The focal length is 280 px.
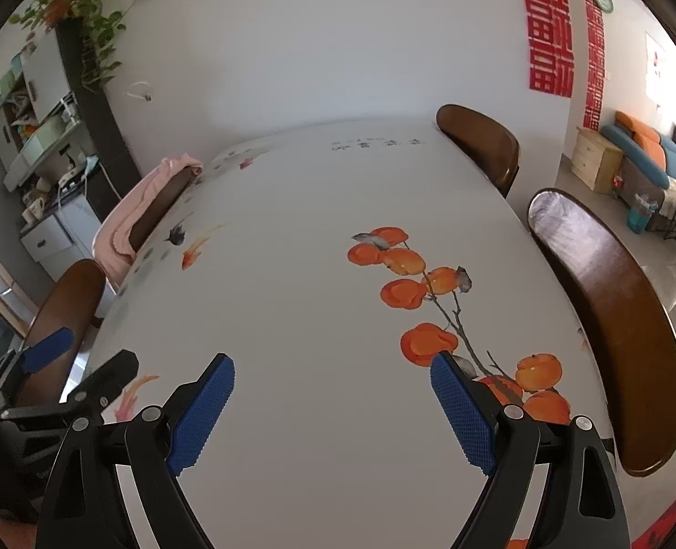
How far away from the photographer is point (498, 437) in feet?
0.208

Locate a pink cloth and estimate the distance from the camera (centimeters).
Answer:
[124,218], 55.1 centimeters

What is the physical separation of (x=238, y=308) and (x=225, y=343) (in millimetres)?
54

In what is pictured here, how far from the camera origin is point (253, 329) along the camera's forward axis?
32.7 centimetres

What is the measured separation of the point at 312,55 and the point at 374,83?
0.231m

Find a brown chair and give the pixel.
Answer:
[610,318]

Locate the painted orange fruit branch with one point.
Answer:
(419, 296)

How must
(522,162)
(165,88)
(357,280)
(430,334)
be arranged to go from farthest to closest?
(522,162)
(165,88)
(357,280)
(430,334)

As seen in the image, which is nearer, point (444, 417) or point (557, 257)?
point (444, 417)

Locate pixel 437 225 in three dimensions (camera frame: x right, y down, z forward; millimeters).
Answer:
(153, -76, 408)

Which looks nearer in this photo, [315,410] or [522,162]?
[315,410]

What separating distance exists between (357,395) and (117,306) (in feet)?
1.519

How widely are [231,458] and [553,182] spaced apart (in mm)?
1512

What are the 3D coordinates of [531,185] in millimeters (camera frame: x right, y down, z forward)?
(898, -419, 1014)

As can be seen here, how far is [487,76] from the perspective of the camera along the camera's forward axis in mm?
702

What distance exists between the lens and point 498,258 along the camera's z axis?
343mm

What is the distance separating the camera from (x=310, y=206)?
1.624 feet

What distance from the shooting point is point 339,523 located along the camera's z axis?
0.168m

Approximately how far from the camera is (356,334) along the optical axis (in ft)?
0.993

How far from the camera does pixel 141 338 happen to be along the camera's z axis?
340mm
